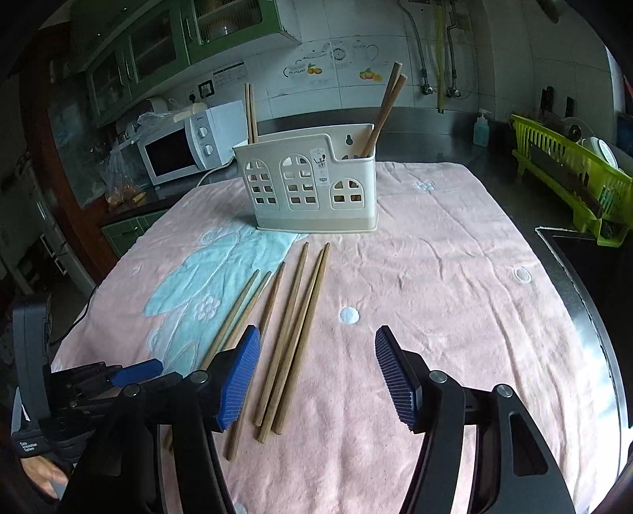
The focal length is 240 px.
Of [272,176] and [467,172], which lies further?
[467,172]

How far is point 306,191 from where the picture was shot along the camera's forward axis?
0.318 metres

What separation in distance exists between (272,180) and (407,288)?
0.744 feet

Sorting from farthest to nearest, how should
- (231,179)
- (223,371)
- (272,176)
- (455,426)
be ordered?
(231,179)
(272,176)
(223,371)
(455,426)

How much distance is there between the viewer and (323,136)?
0.258 meters

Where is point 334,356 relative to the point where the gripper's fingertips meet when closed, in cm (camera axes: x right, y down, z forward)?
(1.5, 4.2, 8.1)

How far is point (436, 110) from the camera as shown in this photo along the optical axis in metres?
0.817

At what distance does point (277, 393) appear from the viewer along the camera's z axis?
0.186 meters

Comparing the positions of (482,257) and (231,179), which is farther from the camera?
(231,179)

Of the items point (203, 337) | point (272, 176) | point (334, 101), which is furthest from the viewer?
point (334, 101)

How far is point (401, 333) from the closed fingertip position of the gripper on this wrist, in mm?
118

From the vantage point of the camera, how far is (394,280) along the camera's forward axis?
26.2cm

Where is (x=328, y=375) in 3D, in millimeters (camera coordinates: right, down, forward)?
(11, 91, 197)

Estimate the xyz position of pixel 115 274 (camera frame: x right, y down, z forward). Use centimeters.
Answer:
(-42.0, 1.2, 38.4)

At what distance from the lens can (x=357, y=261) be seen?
297 millimetres

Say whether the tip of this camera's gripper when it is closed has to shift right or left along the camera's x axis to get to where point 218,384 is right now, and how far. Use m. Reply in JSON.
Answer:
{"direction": "left", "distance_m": 0.035}

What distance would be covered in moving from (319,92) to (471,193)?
85.9 cm

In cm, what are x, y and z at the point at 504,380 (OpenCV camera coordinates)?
(16.7, 9.8, 15.0)

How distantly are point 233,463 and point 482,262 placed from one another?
1.125ft

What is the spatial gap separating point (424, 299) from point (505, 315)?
0.317 feet

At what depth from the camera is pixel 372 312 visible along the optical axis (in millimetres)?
238

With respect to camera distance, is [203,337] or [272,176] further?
[272,176]

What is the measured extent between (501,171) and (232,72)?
46.65 inches

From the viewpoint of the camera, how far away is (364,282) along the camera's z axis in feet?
0.882

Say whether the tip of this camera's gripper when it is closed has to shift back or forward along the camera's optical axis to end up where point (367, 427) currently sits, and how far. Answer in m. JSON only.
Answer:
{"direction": "forward", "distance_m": 0.027}

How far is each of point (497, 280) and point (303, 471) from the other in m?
0.281

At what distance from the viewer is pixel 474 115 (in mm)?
771
